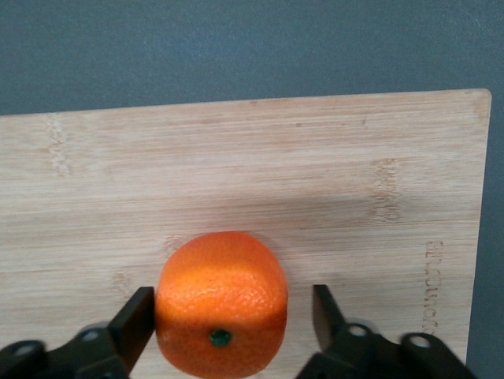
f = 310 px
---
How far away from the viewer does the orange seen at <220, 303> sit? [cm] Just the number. 12.6
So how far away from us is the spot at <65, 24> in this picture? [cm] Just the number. 16.6
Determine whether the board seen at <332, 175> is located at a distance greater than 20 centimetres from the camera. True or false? false
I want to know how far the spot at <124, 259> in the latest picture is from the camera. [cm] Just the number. 18.2
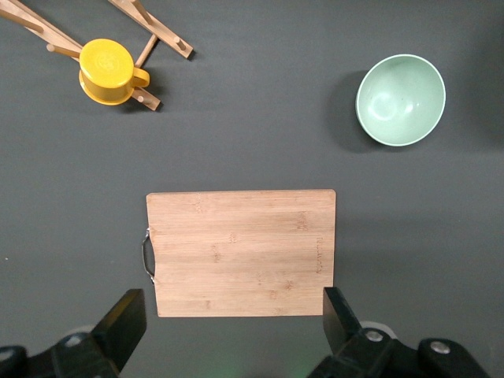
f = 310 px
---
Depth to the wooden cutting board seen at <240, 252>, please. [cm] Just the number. 55.2
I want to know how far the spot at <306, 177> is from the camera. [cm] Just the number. 53.6
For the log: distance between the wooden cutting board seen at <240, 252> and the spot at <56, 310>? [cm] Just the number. 38.1
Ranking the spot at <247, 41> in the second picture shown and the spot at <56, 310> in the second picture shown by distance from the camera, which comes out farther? spot at <56, 310> in the second picture shown
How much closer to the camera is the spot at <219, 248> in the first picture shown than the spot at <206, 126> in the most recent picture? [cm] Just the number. 37.5
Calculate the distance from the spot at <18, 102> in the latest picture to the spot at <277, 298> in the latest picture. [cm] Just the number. 56.9
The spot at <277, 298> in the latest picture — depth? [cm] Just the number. 56.7
